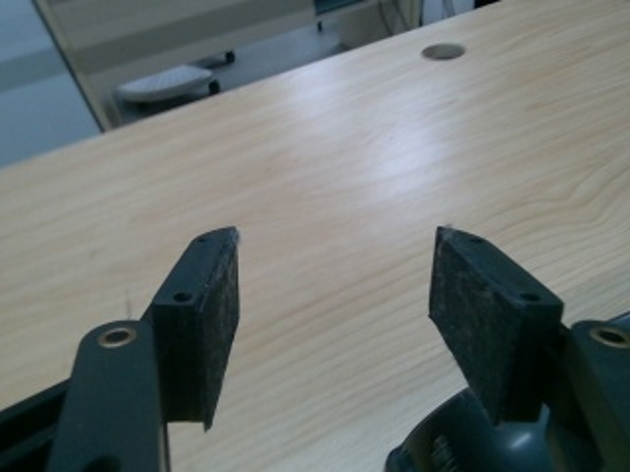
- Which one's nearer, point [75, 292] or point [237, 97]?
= point [75, 292]
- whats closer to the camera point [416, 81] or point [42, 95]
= point [416, 81]
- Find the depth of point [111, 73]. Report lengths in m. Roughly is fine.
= 1.32
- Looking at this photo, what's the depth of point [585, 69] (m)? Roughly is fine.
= 0.43
